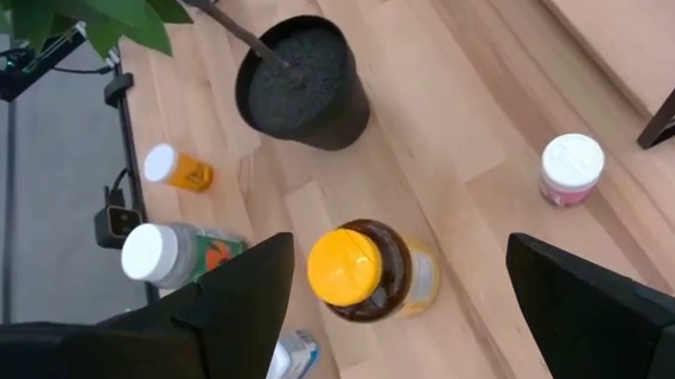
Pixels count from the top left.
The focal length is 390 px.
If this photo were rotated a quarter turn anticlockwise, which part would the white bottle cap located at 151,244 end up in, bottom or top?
bottom
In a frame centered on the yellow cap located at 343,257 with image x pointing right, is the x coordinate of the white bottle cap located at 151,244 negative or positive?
negative
